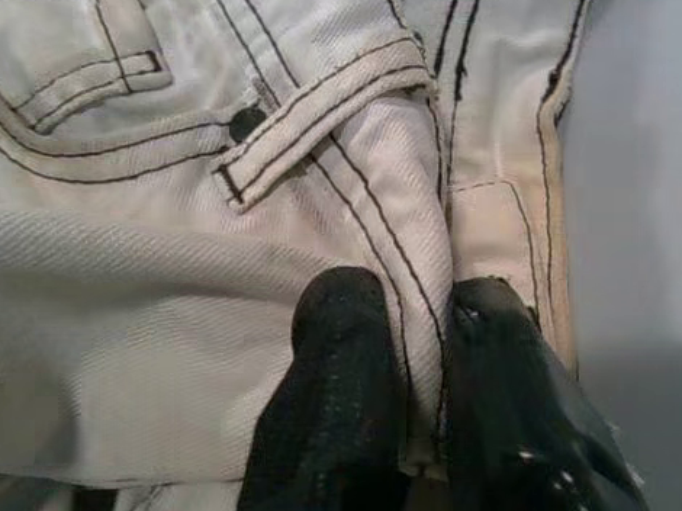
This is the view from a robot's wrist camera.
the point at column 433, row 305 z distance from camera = 8.4 centimetres
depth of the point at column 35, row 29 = 14.8 centimetres
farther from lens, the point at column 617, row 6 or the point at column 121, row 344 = The point at column 617, row 6
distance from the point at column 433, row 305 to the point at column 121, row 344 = 5.5 centimetres
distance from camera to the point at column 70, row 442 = 10.6 centimetres
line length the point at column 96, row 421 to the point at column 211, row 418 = 2.1 centimetres
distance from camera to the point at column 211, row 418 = 10.2 centimetres
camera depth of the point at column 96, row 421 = 10.5 centimetres
